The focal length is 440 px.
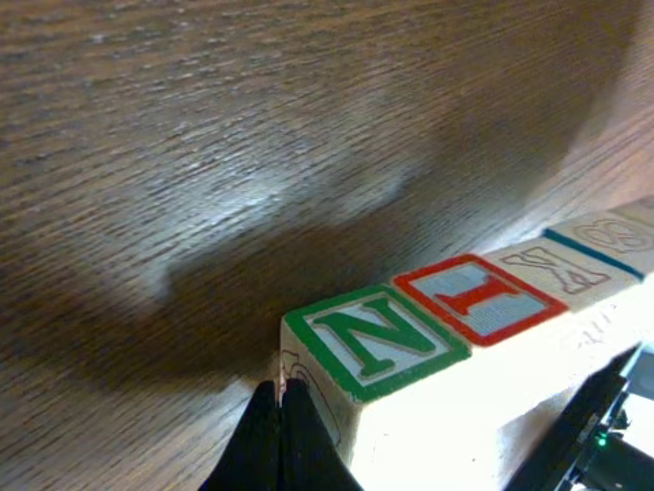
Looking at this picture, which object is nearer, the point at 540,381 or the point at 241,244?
the point at 241,244

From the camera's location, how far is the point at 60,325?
0.06 m

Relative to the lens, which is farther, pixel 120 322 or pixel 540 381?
pixel 540 381

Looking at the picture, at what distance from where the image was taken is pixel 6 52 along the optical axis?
47 mm

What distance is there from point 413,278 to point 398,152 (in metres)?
0.03

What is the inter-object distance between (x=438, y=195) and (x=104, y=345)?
9.4 cm

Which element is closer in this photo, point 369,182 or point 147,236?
point 147,236

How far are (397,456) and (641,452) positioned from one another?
50.2 cm

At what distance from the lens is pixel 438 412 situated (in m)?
0.09

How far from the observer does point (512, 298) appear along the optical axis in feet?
0.35

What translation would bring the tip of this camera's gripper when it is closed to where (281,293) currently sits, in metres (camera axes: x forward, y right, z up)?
(0.001, 0.000, 0.023)

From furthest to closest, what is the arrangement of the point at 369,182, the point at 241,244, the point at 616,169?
1. the point at 616,169
2. the point at 369,182
3. the point at 241,244

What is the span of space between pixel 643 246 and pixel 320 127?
11.1 cm

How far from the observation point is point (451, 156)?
4.89 inches

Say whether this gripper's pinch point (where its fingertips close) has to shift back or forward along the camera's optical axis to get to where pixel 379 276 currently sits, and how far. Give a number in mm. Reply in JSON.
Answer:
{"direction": "forward", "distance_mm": 27}

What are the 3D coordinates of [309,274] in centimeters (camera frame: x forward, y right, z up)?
(10.0, -0.4, -0.7)

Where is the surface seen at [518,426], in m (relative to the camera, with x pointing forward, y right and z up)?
(0.353, 0.147, -0.139)

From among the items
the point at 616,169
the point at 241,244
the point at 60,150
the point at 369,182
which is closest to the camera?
the point at 60,150

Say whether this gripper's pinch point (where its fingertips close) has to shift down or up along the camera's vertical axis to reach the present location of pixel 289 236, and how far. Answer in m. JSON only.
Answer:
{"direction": "up", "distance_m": 0.036}

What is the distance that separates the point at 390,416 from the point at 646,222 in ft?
0.41

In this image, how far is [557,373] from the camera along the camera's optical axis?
0.12 meters

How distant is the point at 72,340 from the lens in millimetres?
65

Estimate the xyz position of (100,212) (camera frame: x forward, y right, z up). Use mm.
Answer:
(61, -33, 5)

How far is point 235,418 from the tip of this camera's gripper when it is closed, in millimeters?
14

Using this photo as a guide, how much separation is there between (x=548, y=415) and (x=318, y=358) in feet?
1.38

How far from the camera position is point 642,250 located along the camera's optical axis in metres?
0.14

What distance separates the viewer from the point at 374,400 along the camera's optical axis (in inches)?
3.04
